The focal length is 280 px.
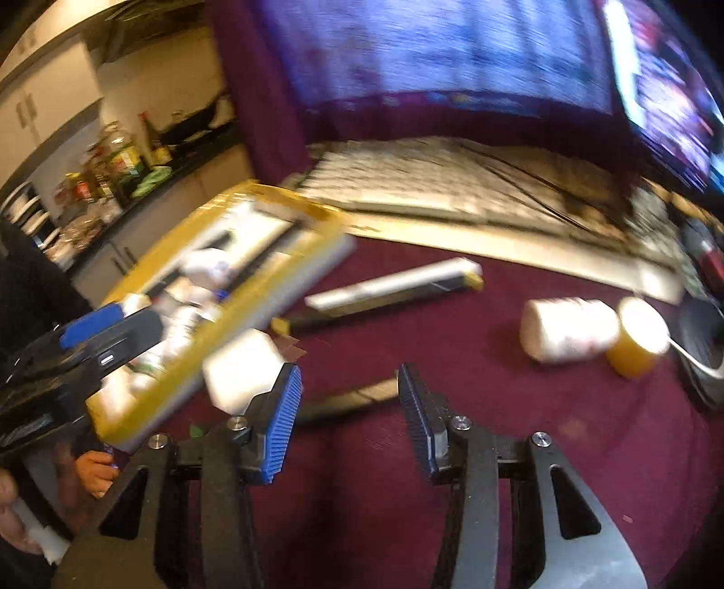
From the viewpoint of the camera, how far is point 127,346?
0.343ft

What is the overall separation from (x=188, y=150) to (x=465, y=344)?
1.261 meters

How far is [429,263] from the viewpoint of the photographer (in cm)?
21.7

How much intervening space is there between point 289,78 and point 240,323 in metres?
0.307

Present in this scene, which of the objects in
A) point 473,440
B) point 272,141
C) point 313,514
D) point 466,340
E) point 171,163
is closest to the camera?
point 473,440

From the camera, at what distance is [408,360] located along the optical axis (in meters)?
0.167

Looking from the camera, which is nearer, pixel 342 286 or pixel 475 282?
pixel 475 282

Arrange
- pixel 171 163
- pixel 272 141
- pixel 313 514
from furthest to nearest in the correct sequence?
pixel 171 163 → pixel 272 141 → pixel 313 514

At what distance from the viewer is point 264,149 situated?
305mm

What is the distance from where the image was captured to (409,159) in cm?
27.9

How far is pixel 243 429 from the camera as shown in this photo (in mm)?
71

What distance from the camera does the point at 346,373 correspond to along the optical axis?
172 mm

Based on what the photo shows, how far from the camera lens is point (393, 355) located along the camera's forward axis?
0.562 feet

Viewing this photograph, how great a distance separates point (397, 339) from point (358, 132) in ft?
0.822

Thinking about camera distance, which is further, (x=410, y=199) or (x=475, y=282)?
(x=410, y=199)

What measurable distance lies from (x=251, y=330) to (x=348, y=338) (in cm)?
7.8

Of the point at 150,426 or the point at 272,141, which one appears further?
the point at 272,141

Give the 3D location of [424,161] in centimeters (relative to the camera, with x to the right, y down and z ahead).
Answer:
(8.1, -14.7, 26.8)

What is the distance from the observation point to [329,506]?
0.116m

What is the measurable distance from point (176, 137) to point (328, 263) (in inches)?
45.34

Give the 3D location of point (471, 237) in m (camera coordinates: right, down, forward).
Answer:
(0.105, -0.052, 0.218)

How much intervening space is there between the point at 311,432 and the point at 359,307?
3.45 inches

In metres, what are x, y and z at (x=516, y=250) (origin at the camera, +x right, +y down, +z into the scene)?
(0.136, -0.039, 0.196)
